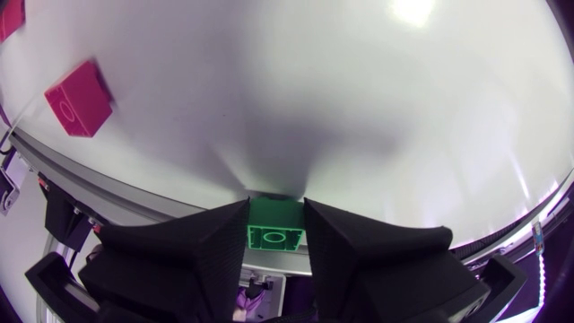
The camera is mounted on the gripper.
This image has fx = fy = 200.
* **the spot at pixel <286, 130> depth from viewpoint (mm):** 83
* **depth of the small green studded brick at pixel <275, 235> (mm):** 120
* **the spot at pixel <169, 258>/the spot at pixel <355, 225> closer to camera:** spot at pixel <169, 258>
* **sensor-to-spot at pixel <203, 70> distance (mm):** 65
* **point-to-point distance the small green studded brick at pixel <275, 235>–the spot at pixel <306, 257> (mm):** 45
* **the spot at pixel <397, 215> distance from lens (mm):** 133
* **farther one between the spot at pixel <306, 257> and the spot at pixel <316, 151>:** spot at pixel <306, 257>
